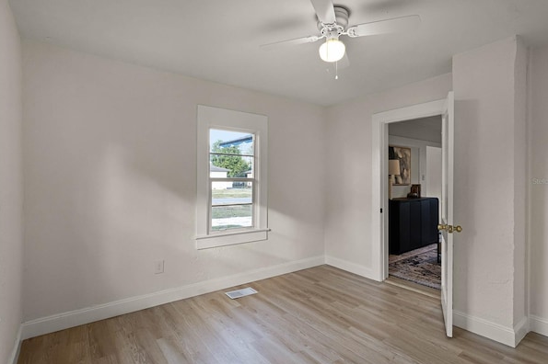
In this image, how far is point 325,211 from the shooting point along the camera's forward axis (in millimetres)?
4495

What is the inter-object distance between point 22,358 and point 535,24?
438 cm

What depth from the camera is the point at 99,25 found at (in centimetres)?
214

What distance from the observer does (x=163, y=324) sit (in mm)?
2608

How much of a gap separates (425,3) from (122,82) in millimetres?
2575

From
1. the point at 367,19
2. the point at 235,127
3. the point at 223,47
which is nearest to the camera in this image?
the point at 367,19

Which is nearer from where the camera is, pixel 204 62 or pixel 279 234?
pixel 204 62

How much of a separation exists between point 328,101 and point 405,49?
168 cm

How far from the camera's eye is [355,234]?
4.05 metres

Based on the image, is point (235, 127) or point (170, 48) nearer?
point (170, 48)

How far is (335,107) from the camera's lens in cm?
434

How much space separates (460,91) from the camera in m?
2.61

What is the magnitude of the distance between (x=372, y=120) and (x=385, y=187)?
878 mm

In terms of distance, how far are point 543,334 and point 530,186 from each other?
4.02ft

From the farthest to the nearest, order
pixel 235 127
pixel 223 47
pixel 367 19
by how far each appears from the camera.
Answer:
pixel 235 127 > pixel 223 47 > pixel 367 19

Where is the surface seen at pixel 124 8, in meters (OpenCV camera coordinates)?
(-0.98, -1.14, 1.94)

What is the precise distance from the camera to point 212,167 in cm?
342

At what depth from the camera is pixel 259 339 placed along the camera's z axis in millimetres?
2372

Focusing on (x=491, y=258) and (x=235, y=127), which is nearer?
(x=491, y=258)

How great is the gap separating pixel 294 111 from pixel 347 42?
1.76 metres

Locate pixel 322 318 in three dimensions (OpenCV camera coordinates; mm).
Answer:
(449, 1261, 2734)

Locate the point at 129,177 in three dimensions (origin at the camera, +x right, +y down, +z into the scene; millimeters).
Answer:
(-1388, -39, 2820)

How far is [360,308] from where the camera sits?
2955 millimetres
